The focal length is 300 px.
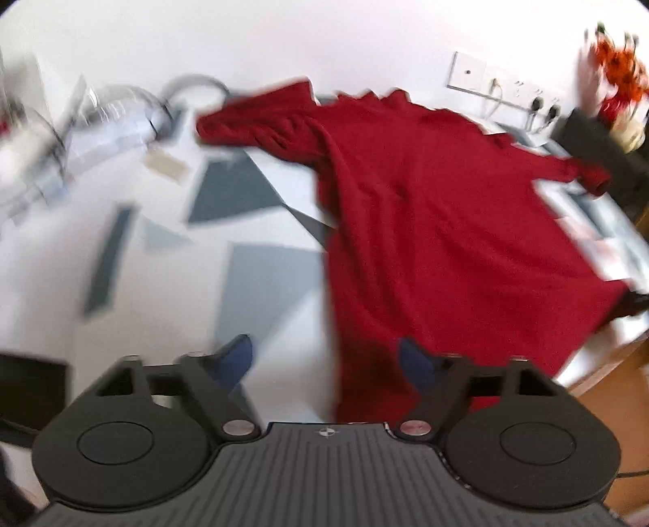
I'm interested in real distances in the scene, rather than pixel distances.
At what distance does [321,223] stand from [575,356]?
300mm

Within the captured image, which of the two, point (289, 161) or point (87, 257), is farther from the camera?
point (289, 161)

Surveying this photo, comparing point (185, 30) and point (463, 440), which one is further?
point (185, 30)

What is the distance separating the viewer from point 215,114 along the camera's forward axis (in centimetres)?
38.0

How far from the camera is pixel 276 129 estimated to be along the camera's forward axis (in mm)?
378

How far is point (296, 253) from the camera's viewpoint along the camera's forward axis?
0.883ft

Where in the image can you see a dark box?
(600, 149)

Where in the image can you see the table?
(61, 251)

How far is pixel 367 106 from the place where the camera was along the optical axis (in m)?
0.466

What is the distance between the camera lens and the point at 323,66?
0.495 meters

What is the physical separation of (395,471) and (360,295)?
19.8 cm

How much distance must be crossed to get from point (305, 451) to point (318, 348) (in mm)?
161

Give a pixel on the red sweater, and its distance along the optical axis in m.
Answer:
(438, 226), 0.303 m

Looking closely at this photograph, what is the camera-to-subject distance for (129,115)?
43.5 centimetres

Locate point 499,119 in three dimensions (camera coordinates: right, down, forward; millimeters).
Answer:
(446, -382, 623)

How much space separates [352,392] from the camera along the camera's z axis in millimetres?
193

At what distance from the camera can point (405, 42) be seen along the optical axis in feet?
1.541

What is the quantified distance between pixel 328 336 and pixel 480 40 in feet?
2.244

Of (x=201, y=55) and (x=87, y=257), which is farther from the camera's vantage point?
(x=201, y=55)

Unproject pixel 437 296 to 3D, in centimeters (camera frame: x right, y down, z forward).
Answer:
(9.6, 2.5, 24.9)
